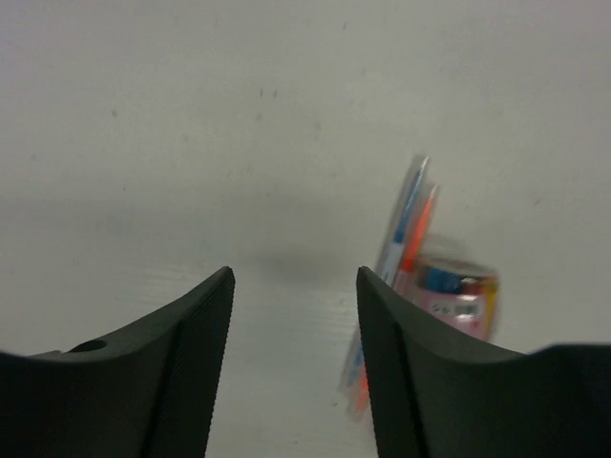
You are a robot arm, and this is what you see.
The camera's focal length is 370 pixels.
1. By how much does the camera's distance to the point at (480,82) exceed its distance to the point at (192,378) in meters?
0.118 m
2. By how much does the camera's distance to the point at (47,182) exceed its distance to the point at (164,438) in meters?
0.140 m
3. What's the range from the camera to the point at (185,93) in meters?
0.216 m
